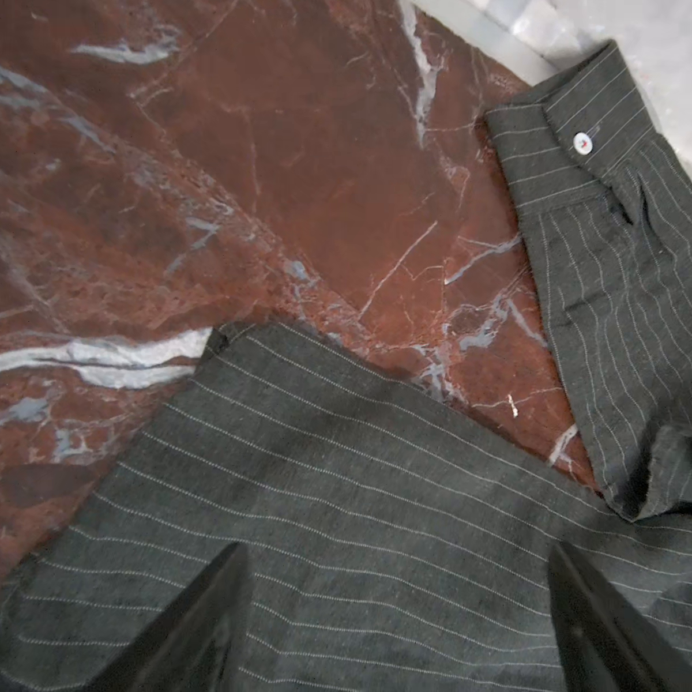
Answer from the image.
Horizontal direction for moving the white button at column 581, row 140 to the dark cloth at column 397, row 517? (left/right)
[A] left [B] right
A
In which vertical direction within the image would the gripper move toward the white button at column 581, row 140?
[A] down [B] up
B
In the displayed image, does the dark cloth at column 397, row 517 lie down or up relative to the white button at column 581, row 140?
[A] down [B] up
A
